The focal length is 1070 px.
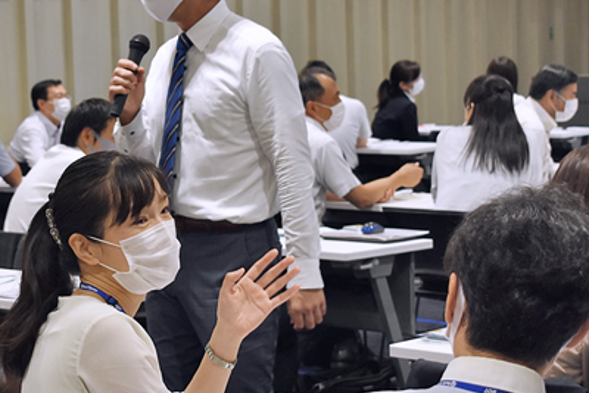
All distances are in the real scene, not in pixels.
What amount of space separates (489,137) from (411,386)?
3.21 meters

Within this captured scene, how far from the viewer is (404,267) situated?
444cm

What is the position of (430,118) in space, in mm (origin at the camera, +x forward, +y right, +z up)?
(11566, 1470, 843)

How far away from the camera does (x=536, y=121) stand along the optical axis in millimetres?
5783

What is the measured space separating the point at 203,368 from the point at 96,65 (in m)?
7.71

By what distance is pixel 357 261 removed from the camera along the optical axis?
166 inches

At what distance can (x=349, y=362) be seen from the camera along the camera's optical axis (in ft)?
15.2

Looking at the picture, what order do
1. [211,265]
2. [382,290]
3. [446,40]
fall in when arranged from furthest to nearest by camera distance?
[446,40] → [382,290] → [211,265]

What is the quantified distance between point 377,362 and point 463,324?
11.1 ft

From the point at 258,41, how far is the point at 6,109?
664 centimetres

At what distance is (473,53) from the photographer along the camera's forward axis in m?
11.9

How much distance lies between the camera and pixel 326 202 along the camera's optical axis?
215 inches

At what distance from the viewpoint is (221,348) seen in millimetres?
1861

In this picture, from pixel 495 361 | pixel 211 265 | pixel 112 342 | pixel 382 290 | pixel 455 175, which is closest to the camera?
pixel 495 361

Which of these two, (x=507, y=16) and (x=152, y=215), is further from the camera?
(x=507, y=16)

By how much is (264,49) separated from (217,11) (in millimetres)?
172

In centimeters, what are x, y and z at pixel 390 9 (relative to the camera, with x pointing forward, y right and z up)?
(1113, 100, 195)

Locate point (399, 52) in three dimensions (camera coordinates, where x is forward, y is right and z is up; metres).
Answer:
(11.26, 1.11, 1.52)

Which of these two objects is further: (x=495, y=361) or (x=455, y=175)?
(x=455, y=175)

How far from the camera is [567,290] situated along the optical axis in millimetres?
1196

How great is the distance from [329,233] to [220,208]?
195 centimetres

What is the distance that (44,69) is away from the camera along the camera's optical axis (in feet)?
29.6

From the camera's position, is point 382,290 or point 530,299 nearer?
point 530,299
